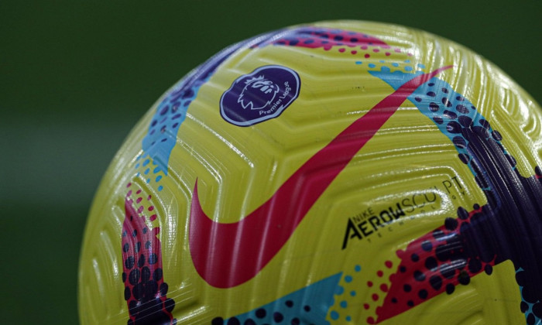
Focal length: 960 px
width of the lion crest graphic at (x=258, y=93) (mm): 18
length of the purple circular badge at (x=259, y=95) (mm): 36
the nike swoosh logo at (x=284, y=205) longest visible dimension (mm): 125
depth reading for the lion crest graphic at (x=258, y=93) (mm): 398
